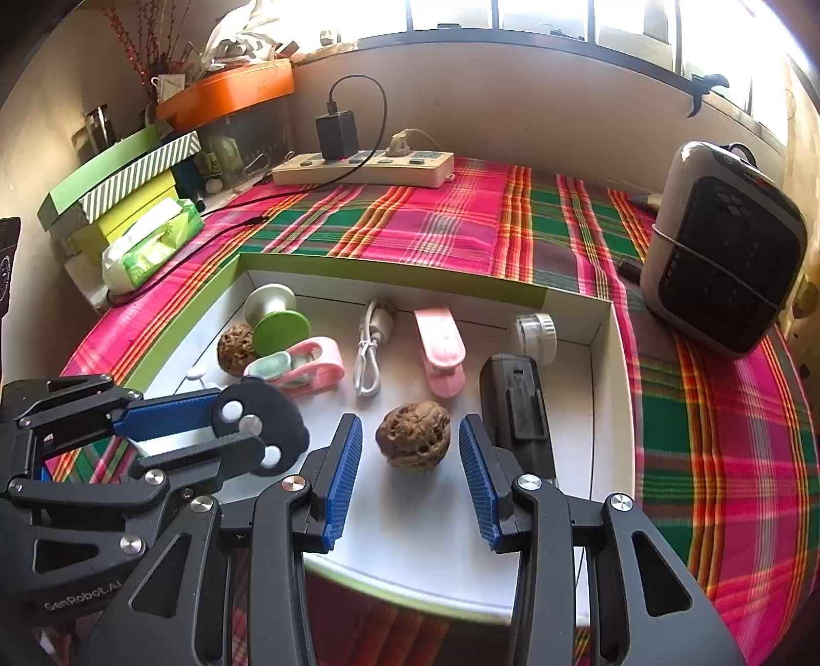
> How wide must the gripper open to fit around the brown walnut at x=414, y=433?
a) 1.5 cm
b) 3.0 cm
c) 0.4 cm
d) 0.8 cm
b)
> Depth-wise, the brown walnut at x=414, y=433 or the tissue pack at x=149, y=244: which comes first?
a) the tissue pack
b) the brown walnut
b)
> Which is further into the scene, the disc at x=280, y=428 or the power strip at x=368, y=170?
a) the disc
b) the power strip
b)
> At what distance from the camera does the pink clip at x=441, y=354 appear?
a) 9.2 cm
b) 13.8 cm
b)
